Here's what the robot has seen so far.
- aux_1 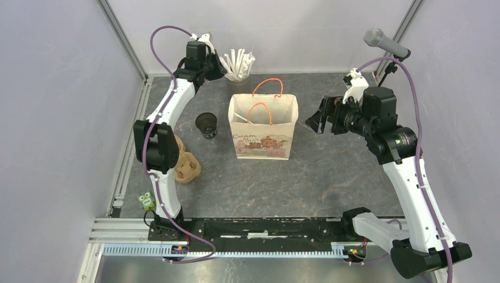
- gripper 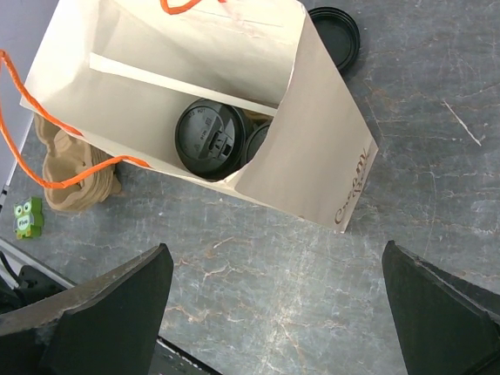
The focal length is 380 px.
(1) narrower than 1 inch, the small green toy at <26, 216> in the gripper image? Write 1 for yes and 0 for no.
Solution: 0
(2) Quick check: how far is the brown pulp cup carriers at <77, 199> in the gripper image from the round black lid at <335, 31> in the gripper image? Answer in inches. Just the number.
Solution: 16.8
